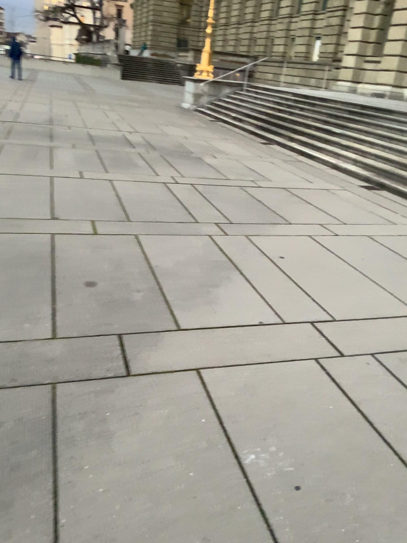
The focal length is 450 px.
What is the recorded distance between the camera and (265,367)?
2.56m

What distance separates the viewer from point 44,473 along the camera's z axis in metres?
1.72

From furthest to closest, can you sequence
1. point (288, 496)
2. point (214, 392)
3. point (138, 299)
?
point (138, 299), point (214, 392), point (288, 496)

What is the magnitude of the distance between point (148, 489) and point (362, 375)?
4.70 ft

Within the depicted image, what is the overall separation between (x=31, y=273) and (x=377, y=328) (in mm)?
2481

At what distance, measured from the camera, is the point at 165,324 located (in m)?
2.84

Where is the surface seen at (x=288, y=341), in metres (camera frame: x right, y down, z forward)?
(0.54, 0.48, 2.83)

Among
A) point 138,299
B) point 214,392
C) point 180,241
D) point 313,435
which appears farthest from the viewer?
point 180,241

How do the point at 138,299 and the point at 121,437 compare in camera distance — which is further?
the point at 138,299

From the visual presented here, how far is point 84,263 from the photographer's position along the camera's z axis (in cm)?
353

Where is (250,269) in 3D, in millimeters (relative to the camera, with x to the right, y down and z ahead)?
(402, 32, 3807)

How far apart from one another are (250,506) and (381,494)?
1.85 feet

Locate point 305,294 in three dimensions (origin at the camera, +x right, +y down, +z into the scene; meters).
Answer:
(0.80, 0.23, 3.48)

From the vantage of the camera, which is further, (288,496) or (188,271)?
(188,271)

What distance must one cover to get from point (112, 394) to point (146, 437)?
32 cm

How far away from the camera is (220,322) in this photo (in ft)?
9.66

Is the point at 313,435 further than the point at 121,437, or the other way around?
the point at 313,435

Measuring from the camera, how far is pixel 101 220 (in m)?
4.45

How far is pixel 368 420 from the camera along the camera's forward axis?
2225 millimetres

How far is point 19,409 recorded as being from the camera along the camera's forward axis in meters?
2.01

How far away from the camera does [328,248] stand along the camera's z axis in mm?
4512

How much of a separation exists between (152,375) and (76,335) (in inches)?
22.0

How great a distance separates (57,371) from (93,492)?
2.49 ft
